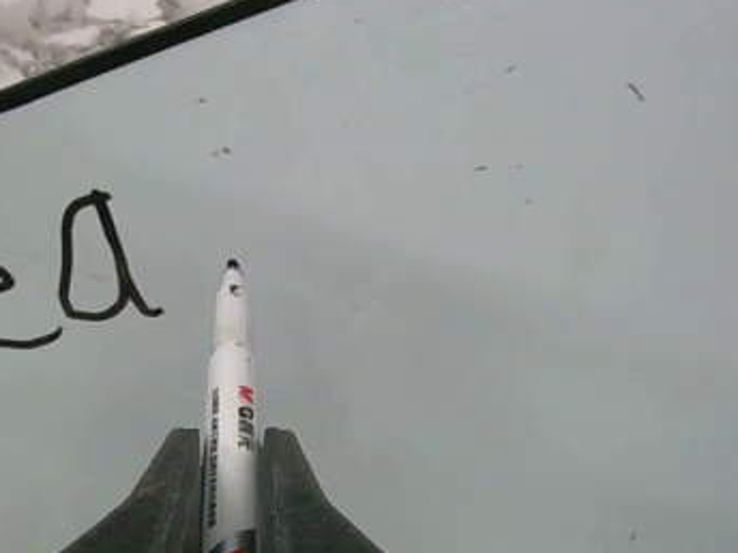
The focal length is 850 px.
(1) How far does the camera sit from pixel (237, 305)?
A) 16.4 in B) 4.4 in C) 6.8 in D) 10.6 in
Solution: C)
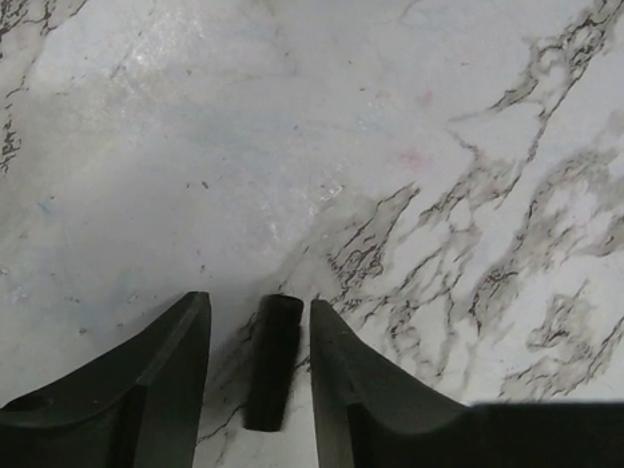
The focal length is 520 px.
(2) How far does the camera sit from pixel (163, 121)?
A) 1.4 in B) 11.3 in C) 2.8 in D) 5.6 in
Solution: D)
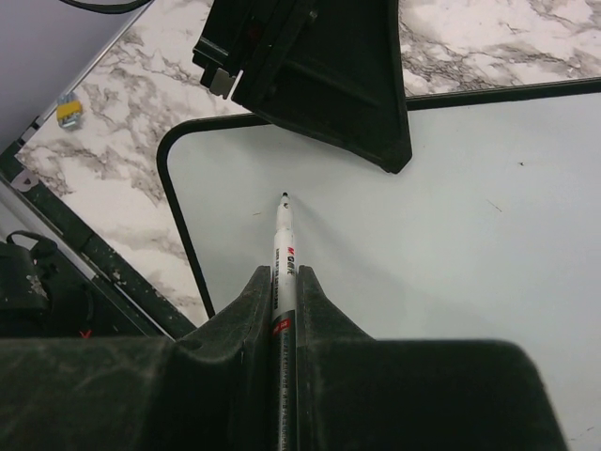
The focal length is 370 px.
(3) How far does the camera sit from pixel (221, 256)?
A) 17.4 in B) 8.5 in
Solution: B)
